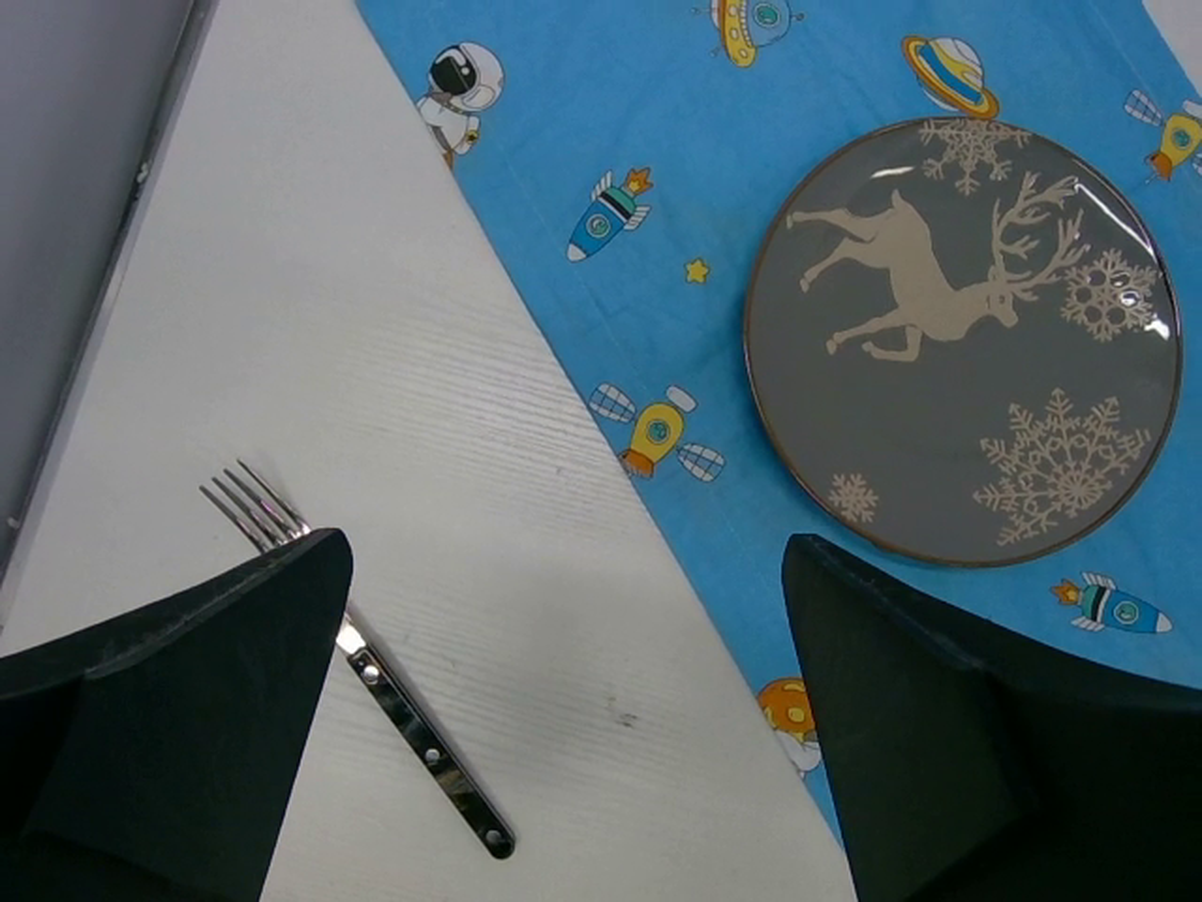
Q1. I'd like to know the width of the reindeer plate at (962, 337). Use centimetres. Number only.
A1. 20.9

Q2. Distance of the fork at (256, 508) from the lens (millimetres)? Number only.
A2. 339

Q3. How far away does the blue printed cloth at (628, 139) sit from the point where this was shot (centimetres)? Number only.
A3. 35.5

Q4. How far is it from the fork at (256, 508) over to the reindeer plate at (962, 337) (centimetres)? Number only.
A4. 34.5

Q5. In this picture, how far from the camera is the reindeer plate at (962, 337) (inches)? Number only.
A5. 13.9

